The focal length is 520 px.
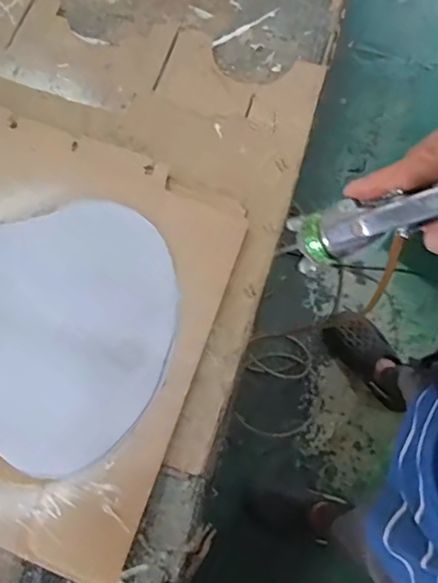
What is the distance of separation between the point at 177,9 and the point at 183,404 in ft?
2.052

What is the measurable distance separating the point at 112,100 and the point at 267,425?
3.101 feet

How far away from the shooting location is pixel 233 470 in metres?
1.354

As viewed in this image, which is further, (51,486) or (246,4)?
(246,4)

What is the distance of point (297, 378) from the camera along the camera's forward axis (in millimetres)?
1406

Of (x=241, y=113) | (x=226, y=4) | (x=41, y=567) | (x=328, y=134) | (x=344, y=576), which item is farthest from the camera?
(x=328, y=134)

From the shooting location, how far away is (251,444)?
4.516ft

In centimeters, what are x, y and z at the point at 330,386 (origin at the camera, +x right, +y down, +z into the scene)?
(29.3, 24.7, 142.0)

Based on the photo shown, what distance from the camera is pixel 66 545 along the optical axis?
2.054 feet

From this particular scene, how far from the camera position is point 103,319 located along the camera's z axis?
26.68 inches

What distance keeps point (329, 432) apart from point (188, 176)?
923mm

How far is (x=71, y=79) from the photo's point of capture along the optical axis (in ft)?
2.485

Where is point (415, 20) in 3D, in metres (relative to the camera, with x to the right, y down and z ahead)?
(0.646, -0.900, 1.679)

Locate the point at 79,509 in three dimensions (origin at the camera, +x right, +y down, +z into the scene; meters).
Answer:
(-0.167, 0.258, 0.634)

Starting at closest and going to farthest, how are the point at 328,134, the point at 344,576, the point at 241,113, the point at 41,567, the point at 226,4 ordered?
the point at 41,567
the point at 241,113
the point at 226,4
the point at 344,576
the point at 328,134

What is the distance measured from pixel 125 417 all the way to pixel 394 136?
1295mm

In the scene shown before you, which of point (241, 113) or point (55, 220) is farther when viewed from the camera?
point (241, 113)

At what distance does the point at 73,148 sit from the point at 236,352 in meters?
0.363

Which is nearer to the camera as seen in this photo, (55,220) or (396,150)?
(55,220)

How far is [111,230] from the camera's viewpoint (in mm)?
677

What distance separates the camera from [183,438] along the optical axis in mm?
674

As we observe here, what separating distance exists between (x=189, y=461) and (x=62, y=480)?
6.20 inches

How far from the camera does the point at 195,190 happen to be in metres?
0.705
